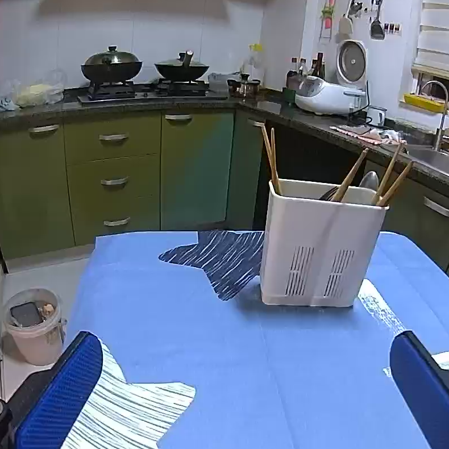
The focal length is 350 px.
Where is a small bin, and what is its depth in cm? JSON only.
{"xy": [319, 247], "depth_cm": 42.2}
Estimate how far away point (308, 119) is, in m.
1.45
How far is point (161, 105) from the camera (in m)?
1.55
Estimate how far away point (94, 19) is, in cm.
159.5
